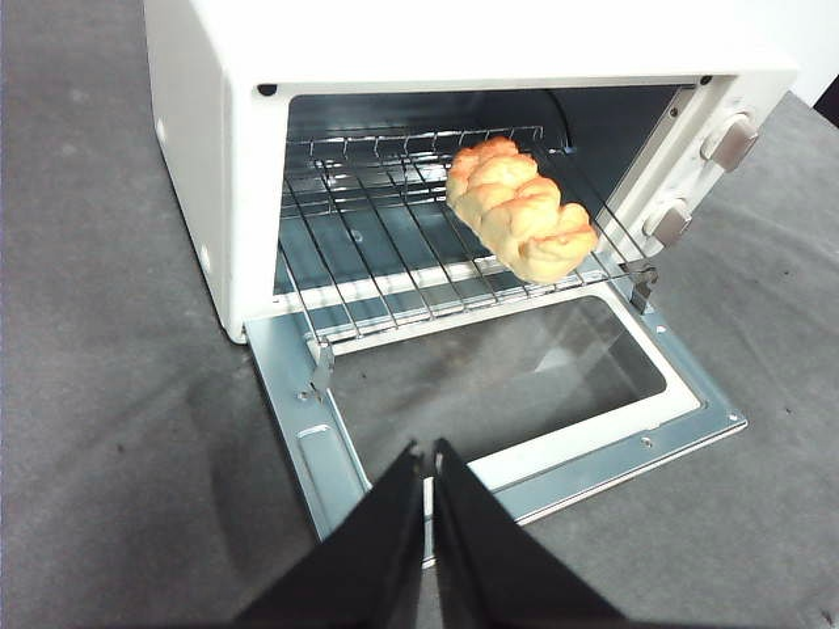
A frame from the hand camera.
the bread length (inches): 4.3
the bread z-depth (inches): 14.4
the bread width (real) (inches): 2.2
